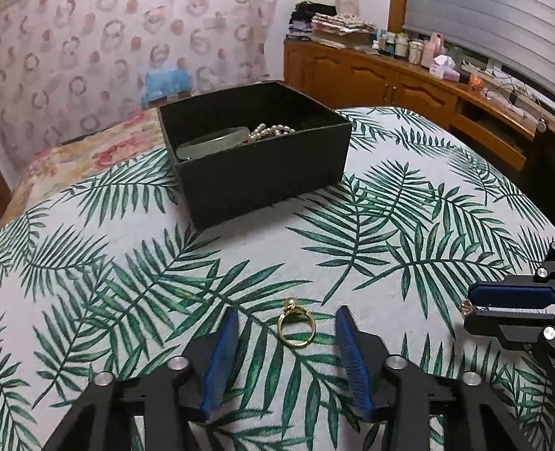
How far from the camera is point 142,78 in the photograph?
1.511m

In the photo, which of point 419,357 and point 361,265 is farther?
point 361,265

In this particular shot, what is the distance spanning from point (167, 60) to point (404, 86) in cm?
158.6

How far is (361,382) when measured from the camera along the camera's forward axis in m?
0.070

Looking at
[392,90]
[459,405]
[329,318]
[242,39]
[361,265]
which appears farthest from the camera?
[242,39]

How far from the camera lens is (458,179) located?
0.776 ft

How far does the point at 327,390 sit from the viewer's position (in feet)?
0.355

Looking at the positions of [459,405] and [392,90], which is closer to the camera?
[459,405]

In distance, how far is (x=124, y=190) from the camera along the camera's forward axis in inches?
8.57

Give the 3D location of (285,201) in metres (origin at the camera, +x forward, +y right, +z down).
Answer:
(0.203, 0.006, -0.019)

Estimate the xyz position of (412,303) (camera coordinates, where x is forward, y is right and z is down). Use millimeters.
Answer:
(141, 83, 47)

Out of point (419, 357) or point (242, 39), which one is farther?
point (242, 39)

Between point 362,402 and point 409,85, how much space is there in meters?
1.442

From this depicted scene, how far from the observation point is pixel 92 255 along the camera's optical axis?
0.165 metres

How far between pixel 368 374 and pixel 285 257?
0.334 feet

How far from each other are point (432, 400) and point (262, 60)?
2.271 meters

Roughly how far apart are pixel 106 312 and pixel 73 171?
1038mm

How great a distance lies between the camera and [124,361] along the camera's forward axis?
114 mm

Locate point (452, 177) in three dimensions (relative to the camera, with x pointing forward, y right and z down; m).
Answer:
(0.239, 0.191, -0.057)

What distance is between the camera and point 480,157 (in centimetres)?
28.1

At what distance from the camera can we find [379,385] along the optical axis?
0.065m

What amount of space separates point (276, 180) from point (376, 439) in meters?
0.171

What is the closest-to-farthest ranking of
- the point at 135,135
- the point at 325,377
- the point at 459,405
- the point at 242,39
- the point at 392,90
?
the point at 459,405
the point at 325,377
the point at 135,135
the point at 392,90
the point at 242,39
